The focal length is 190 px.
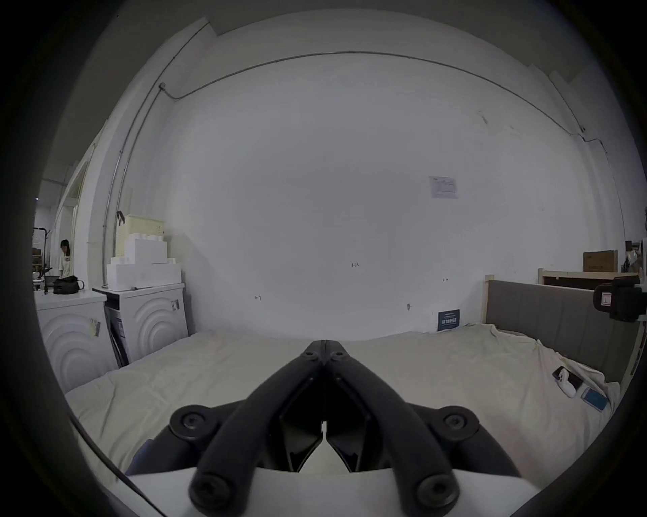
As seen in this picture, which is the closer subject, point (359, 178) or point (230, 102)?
point (359, 178)

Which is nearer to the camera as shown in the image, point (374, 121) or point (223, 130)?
point (374, 121)

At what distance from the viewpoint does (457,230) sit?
1079mm

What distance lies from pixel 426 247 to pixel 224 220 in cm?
139.3

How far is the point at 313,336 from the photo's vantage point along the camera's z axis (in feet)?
3.79

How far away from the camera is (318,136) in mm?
1197

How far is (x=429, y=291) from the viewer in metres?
1.09

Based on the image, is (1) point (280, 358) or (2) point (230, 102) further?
(2) point (230, 102)

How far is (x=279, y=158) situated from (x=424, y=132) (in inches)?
43.73

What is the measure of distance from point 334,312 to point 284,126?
1405mm

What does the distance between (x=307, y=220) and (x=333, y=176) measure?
34.1 centimetres

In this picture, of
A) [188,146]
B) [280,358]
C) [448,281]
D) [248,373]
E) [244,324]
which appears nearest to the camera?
[248,373]

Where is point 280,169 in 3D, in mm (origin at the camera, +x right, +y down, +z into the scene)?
(-303, -625, 1215)

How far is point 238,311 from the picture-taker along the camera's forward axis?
121.4 cm

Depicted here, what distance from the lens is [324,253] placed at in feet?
3.84

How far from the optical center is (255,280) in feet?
3.97

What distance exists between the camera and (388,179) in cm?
114.0

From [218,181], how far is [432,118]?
1.78 meters

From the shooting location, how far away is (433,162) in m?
1.10

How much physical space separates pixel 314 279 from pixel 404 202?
29.79 inches

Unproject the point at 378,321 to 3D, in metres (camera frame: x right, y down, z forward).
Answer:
(0.338, 0.388, 1.122)

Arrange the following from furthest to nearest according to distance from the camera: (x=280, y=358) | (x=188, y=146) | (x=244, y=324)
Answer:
(x=188, y=146) → (x=244, y=324) → (x=280, y=358)

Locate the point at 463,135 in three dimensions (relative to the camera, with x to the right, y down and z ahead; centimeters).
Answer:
(113.9, -101.6, 106.3)
